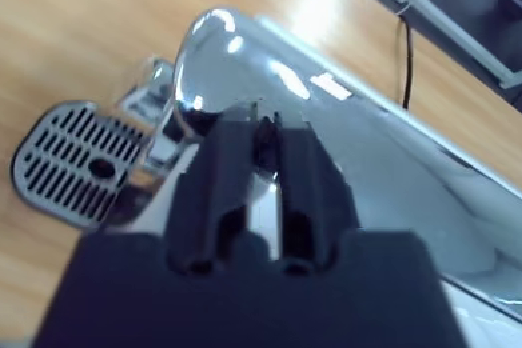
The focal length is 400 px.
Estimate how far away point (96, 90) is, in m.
0.311
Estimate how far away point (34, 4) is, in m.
0.306
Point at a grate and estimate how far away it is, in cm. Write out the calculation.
Pixel: (72, 162)
Edges: (46, 211), (98, 114)
Size in pixels = sqrt((98 - 46)^2 + (211 - 114)^2) = 110 px
Physical size ≈ 7.4 cm
Depth = focal length * physical size / size in pixels = 400 * 7.4 / 110 = 26.9 cm
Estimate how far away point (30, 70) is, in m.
0.293
